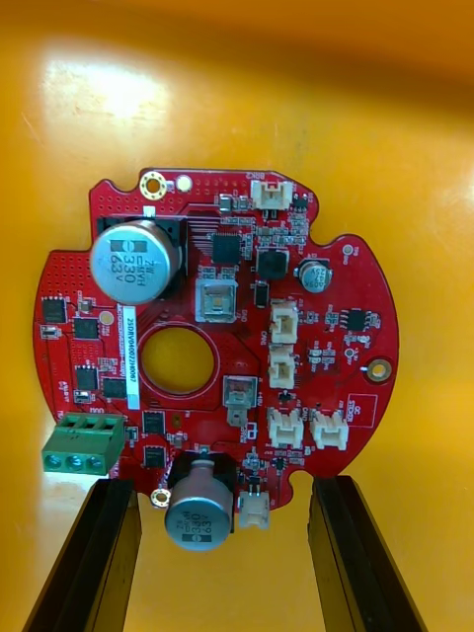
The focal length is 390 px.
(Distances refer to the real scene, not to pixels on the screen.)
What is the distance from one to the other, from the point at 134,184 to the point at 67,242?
0.022 metres

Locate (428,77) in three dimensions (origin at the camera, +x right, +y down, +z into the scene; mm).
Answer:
(49, -56, 93)

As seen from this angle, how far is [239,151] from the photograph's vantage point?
93 mm

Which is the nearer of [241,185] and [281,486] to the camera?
[241,185]

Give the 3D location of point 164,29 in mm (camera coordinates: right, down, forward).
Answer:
(-14, -61, 84)

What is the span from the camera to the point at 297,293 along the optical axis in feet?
0.297

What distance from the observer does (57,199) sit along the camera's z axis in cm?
9.1

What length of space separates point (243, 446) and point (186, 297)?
4.3cm

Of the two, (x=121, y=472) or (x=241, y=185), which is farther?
(x=121, y=472)

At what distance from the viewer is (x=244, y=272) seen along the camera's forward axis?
0.090m

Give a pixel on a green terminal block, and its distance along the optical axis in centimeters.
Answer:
(84, 444), 9.2 centimeters

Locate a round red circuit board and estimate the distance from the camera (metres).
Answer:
[213,346], 0.095 metres

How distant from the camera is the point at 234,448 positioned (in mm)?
103

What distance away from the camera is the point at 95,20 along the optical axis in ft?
0.271

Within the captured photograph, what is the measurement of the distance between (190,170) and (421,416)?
0.329ft

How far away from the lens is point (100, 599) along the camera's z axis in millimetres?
74

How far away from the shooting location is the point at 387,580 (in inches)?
2.93

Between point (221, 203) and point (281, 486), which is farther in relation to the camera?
point (281, 486)
